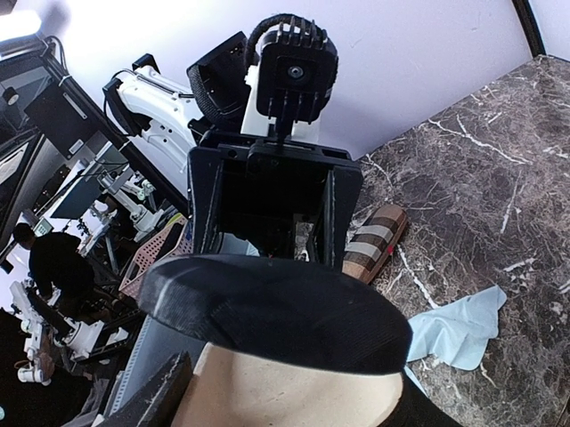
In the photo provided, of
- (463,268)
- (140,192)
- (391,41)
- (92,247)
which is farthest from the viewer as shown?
(92,247)

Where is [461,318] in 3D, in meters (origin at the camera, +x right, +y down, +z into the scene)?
(0.191, 0.107, 0.264)

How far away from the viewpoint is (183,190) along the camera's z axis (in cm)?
80.5

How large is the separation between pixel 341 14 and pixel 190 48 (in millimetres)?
332

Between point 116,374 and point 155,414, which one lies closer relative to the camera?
point 155,414

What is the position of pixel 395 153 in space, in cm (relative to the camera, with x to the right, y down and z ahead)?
(24.1, -12.3, 57.8)

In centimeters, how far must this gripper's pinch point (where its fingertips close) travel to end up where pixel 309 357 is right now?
3.7

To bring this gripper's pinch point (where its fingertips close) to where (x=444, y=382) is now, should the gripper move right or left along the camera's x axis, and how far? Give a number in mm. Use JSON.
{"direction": "right", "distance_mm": 165}

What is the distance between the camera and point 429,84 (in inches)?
22.94

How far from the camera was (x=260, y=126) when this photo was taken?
0.194m

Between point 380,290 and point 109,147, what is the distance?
0.848 metres

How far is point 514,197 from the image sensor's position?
319mm

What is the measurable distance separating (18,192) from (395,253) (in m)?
6.368

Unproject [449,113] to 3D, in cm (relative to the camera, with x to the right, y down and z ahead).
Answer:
(36.1, -21.1, 54.7)

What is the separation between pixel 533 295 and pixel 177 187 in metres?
0.796

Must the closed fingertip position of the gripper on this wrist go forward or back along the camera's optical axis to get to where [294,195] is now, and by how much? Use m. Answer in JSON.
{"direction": "forward", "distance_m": 0.098}

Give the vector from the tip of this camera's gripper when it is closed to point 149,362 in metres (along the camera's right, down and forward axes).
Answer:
(-0.287, 0.281, 0.498)

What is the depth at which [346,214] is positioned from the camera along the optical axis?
162mm

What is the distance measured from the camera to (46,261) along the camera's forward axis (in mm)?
2133

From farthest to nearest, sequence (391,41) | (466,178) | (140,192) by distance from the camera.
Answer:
(140,192) > (391,41) > (466,178)

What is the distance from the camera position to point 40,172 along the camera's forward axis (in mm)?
4735

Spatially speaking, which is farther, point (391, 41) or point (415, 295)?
point (391, 41)

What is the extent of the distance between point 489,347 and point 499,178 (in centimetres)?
24.8

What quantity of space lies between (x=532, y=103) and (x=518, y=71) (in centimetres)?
15.6

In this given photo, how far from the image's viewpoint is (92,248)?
3228mm

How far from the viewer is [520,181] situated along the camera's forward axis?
326 mm

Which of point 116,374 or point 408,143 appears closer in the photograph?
point 408,143
